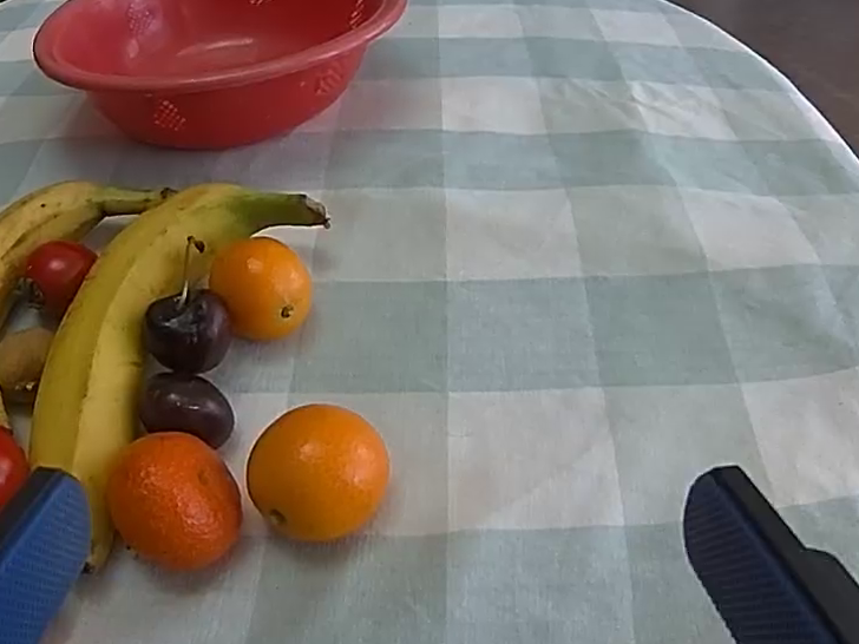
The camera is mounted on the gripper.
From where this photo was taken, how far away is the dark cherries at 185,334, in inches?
8.8 in
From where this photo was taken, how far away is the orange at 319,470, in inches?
7.3 in
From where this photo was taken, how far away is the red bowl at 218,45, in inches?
17.0 in
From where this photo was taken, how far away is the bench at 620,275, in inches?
10.9 in
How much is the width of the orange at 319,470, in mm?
38 mm
